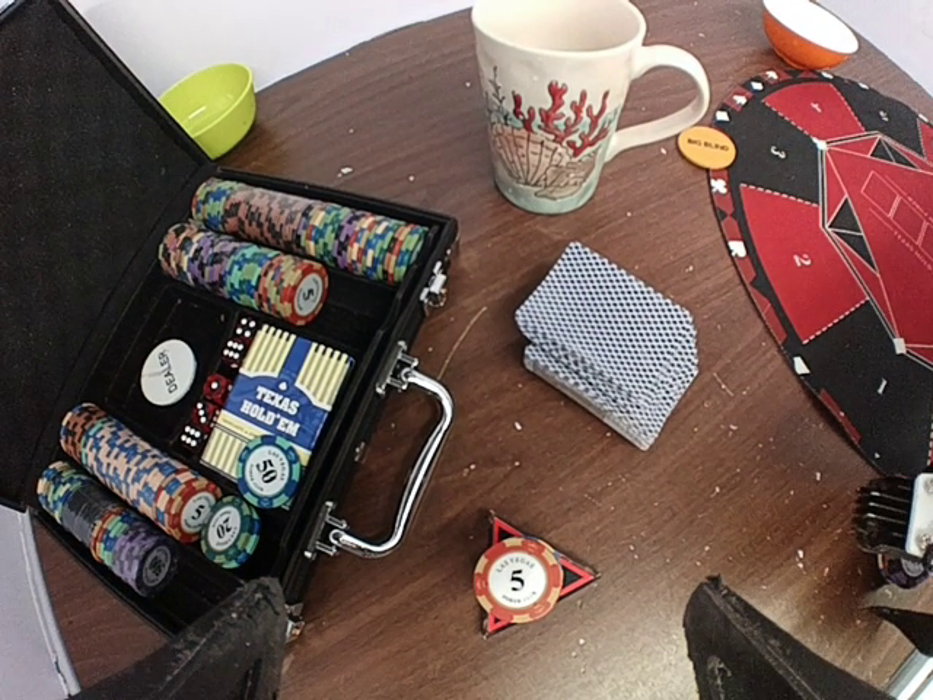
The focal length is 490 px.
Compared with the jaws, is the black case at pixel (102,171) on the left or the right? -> left
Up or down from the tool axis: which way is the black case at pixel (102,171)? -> up
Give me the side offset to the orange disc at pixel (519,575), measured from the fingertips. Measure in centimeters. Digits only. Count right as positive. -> 1.5
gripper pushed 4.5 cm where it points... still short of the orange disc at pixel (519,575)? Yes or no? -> yes
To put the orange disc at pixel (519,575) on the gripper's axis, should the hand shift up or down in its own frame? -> down
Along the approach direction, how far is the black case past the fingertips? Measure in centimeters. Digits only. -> 21.6
